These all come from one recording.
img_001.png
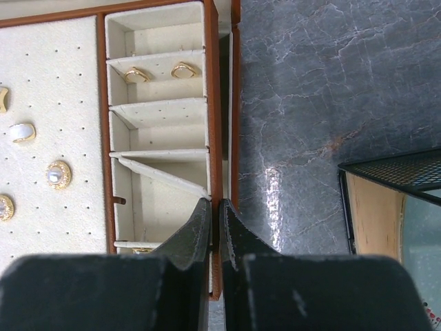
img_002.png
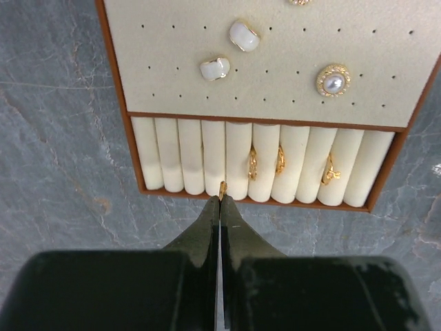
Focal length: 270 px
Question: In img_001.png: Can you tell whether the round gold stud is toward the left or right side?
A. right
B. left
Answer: B.

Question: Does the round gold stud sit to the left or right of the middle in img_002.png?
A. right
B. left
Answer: A.

